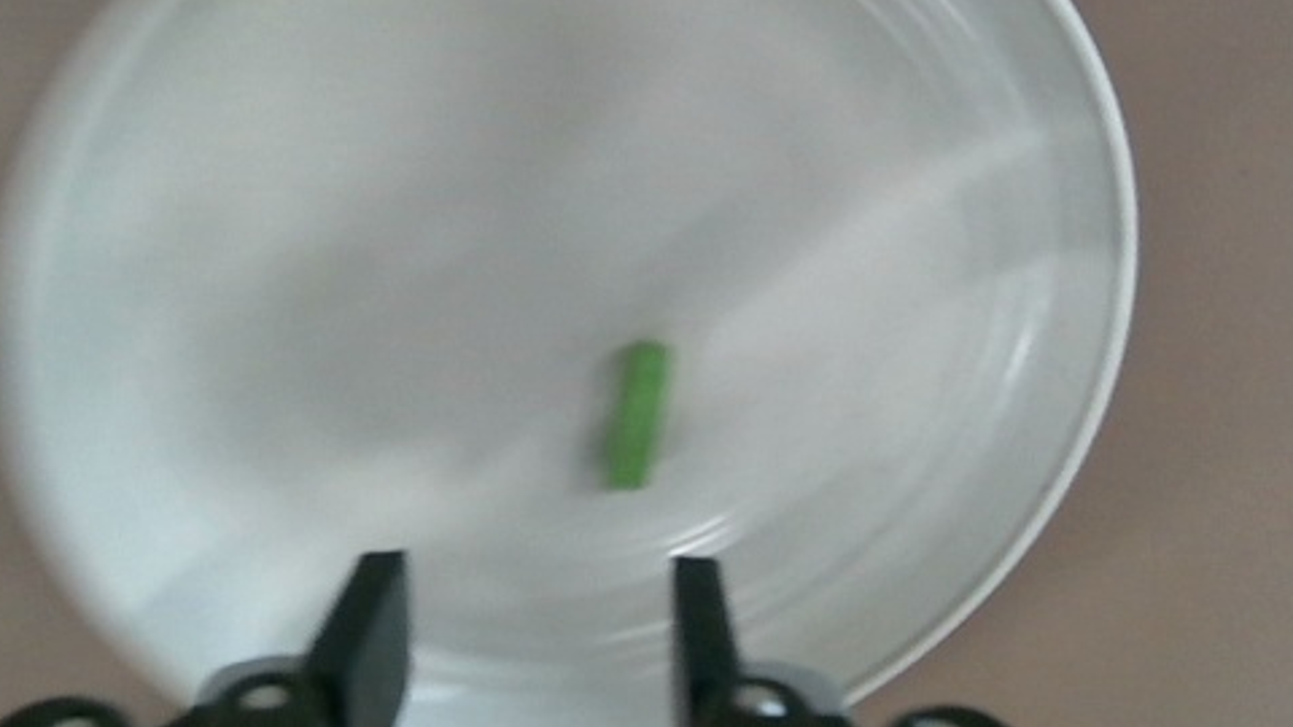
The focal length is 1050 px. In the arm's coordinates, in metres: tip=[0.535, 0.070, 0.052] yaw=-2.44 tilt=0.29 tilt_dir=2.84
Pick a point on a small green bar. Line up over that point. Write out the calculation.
Small green bar: at (645, 364)
Spot straight below the gripper: (516, 443)
Gap right in the picture ≈ 0.026 m
Gap up in the picture ≈ 0.016 m
Picture right, in the arm's axes = (cos(yaw), sin(yaw)) = (cos(-2.44), sin(-2.44)) = (-0.764, -0.645)
Picture up, in the arm's axes = (-sin(yaw), cos(yaw)) = (0.645, -0.764)
Move = gap right × picture right + gap up × picture up = 0.026 × (-0.764, -0.645) + 0.016 × (0.645, -0.764) = (-0.010, -0.029) m
Target = tip + move = (0.535, 0.070) + (-0.010, -0.029) = (0.525, 0.041) m
Distance to move = √((-0.010)² + (-0.029)²) = 0.031 m
Lined up before the move (within 0.02 m)? 0.031 ≥ 0.02, so no
